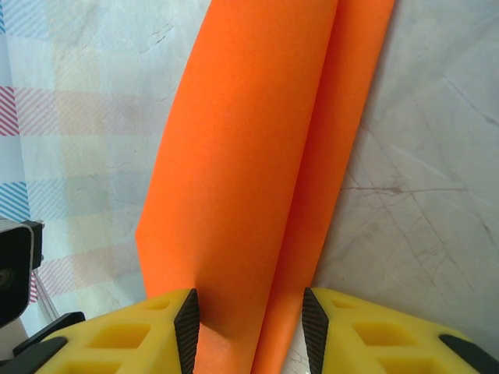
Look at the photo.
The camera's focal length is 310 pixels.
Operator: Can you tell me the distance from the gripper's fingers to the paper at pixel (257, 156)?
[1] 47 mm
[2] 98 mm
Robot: [1]
